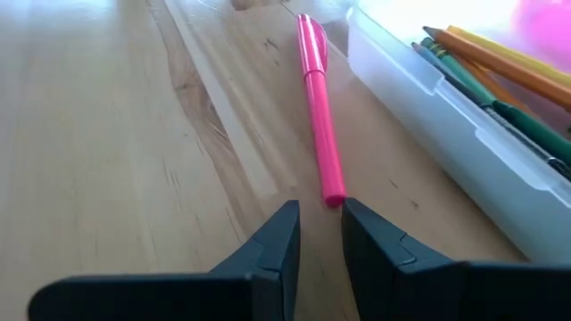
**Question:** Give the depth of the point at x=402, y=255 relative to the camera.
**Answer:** 6.3 centimetres

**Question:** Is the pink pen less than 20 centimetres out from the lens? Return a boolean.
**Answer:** true

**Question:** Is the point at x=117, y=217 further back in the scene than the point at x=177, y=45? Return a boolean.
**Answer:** false

